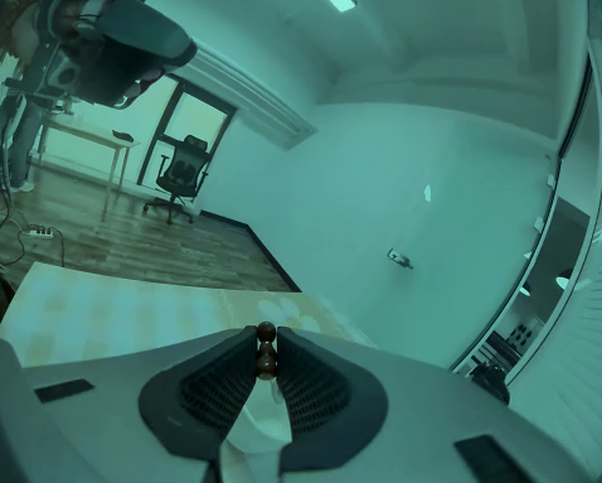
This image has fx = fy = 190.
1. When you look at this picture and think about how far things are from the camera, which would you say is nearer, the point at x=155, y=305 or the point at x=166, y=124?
the point at x=155, y=305
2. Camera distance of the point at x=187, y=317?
roughly 28 cm
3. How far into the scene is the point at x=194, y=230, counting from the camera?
roughly 232 cm
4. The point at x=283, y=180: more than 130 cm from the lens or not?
yep
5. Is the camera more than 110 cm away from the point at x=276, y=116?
yep
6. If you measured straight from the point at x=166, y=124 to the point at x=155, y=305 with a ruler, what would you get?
roughly 306 cm
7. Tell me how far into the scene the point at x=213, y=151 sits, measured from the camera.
roughly 258 cm
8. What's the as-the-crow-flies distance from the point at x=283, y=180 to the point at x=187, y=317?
roughly 285 cm
